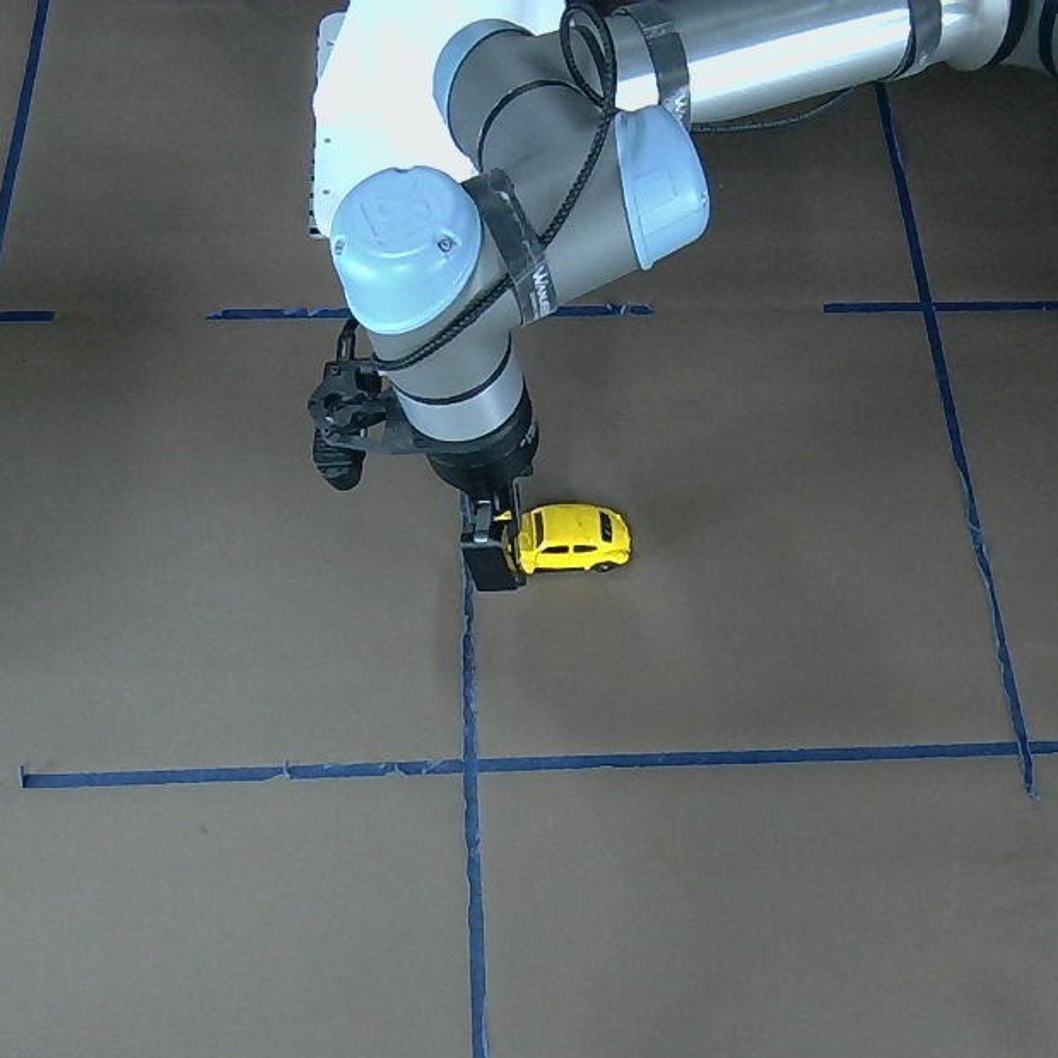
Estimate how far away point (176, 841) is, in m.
0.81
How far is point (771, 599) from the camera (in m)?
0.90
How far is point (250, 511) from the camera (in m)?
0.91
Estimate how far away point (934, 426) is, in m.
0.97
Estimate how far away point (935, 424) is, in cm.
97.1
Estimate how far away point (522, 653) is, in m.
0.87
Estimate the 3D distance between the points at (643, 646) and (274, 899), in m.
0.32
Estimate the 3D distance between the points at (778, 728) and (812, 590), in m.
0.12
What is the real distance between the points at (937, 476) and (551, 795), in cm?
41.2
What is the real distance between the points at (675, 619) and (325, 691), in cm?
26.4
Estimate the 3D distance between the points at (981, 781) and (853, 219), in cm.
52.4
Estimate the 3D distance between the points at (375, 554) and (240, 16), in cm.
59.9
